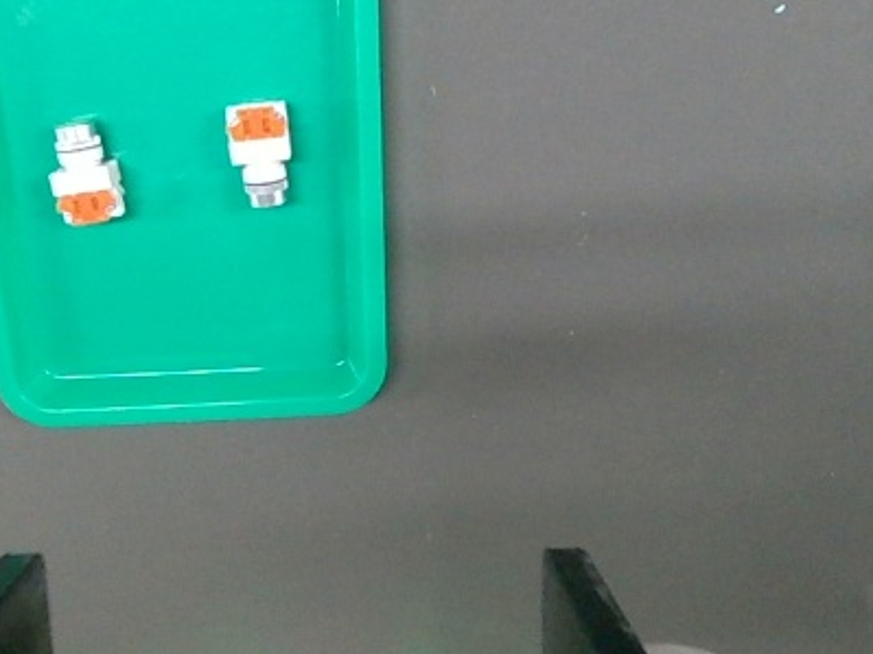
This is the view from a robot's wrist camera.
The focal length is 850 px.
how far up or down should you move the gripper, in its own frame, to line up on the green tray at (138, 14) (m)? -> up: 0.20 metres
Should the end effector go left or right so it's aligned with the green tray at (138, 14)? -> left
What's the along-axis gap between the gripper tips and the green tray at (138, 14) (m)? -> 0.38 metres
